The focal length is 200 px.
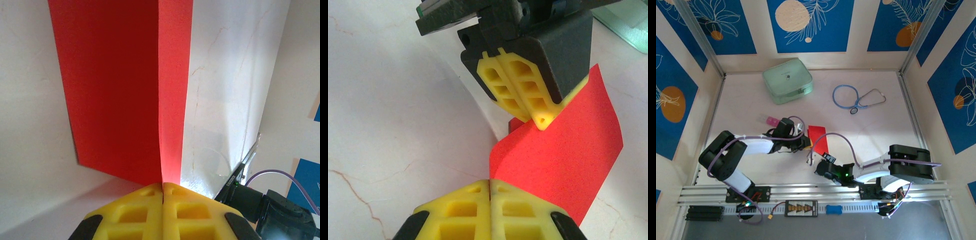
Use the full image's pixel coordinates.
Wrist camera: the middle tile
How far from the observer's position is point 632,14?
0.32 metres

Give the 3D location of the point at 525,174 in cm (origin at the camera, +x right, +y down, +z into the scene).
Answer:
(2.6, 3.7, 13.4)

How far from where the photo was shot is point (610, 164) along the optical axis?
192 millimetres

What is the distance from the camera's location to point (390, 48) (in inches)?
6.33

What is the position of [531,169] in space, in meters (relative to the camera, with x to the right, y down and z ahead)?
(0.032, 0.035, 0.137)

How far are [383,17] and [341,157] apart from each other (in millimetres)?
127

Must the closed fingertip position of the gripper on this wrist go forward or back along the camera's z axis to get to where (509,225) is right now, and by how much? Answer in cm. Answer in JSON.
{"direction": "back", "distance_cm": 3.6}

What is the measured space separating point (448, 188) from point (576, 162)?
0.11m

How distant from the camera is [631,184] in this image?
20.0cm

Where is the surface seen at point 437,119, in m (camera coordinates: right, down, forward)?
(-0.037, -0.001, 0.149)

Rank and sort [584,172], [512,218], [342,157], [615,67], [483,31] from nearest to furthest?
1. [512,218]
2. [483,31]
3. [342,157]
4. [584,172]
5. [615,67]

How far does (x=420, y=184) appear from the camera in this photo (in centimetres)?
12.4

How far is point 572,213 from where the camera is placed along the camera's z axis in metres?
0.15

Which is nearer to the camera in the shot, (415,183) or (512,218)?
(512,218)

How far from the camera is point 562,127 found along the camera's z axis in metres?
0.16

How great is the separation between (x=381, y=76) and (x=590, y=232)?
0.670 ft

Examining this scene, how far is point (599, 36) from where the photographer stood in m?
0.33

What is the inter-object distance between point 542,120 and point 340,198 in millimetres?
122

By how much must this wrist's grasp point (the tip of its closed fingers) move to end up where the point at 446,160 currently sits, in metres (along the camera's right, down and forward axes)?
(-0.030, -0.005, 0.044)

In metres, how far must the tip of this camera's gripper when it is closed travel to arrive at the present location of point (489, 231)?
0.04

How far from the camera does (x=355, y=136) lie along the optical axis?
0.12m

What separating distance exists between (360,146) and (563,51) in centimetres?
12.7

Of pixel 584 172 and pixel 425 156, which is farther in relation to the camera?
pixel 584 172

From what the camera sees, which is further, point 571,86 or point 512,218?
point 571,86

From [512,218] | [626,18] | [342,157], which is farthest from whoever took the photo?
[626,18]

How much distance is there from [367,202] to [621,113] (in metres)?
0.28

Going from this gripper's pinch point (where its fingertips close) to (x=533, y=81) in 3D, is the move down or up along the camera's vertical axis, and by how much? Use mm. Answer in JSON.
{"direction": "up", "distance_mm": 53}
